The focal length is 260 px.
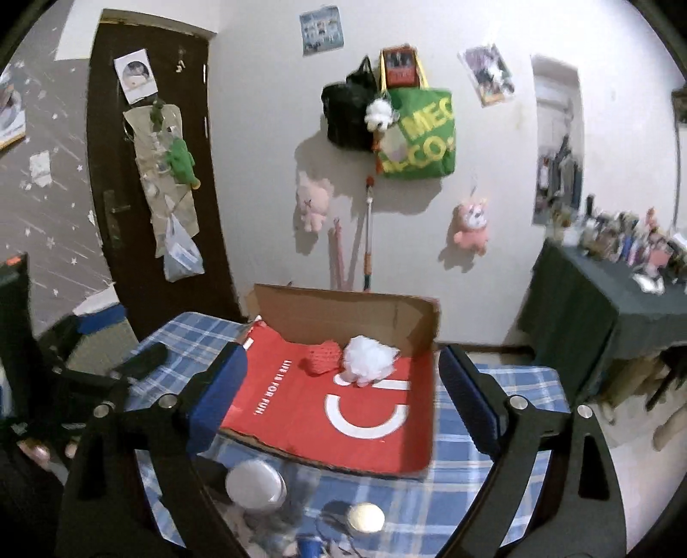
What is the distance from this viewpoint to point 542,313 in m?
1.000

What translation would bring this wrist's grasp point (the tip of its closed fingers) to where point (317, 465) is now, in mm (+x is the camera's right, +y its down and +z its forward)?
(-34, 230, 168)

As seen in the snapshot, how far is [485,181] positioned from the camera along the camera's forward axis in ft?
3.393

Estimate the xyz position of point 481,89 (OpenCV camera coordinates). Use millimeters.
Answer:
(627, -822, 847)

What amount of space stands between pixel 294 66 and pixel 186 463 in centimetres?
148.1

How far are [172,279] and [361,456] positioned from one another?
121.7 cm

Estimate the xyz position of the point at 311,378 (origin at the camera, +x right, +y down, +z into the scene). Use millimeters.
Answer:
(-56, 194, 461)

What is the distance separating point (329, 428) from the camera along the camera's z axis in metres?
0.362

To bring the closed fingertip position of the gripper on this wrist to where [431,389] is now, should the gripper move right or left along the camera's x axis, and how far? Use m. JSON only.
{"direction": "right", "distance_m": 0.138}

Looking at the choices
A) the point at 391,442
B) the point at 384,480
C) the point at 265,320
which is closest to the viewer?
the point at 384,480

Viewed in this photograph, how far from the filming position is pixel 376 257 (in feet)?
4.457

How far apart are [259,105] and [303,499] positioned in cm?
155.0

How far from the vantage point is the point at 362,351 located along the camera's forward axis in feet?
1.426

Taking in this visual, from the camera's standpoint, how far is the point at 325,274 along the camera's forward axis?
148.8 cm

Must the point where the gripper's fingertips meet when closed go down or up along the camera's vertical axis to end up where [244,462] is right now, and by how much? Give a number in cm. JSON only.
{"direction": "down", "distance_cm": 15.1}

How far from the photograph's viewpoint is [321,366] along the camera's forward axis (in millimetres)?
443

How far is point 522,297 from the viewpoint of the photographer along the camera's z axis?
1.200 m

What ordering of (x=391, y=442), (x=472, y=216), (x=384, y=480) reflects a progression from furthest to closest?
1. (x=472, y=216)
2. (x=391, y=442)
3. (x=384, y=480)

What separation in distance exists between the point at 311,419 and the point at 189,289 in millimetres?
1251

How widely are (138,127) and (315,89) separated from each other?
2.851ft

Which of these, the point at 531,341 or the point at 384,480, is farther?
the point at 531,341

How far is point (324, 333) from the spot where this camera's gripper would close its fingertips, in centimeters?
40.3

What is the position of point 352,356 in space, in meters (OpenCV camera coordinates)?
(0.020, 0.141, 0.438)

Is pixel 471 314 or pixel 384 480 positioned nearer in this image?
pixel 384 480

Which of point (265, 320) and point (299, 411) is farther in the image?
point (265, 320)

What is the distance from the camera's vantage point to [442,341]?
1.466 meters

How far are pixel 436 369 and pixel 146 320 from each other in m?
1.269
